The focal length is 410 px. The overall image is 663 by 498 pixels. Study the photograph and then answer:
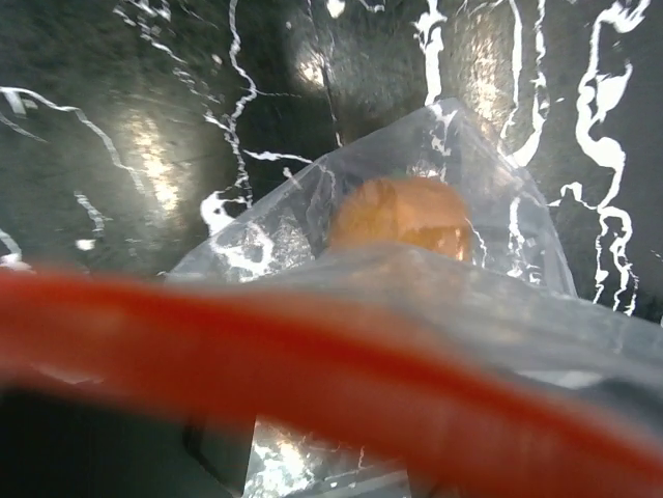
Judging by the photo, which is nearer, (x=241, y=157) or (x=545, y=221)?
(x=241, y=157)

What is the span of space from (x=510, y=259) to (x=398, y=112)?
0.099 metres

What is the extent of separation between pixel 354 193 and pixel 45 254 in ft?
0.436

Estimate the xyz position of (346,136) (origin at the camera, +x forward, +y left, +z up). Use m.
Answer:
(0.165, -0.005, 0.047)

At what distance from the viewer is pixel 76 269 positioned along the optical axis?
0.564ft

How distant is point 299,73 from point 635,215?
182 mm

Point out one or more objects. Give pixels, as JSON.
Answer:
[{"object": "orange fruit", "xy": [399, 213]}]

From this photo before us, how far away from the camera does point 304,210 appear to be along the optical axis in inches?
6.94

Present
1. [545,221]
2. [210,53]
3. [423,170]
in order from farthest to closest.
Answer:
[545,221], [423,170], [210,53]

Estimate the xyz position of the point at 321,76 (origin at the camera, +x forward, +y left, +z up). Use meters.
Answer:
(0.153, 0.004, 0.067)

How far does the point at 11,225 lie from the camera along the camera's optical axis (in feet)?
0.525

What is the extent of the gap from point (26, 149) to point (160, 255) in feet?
0.202

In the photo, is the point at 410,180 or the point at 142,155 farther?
the point at 410,180

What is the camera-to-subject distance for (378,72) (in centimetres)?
15.5

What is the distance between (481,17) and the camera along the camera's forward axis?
0.498 ft

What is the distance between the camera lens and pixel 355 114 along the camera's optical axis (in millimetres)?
161

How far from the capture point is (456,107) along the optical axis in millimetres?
166

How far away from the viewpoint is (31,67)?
5.41 inches
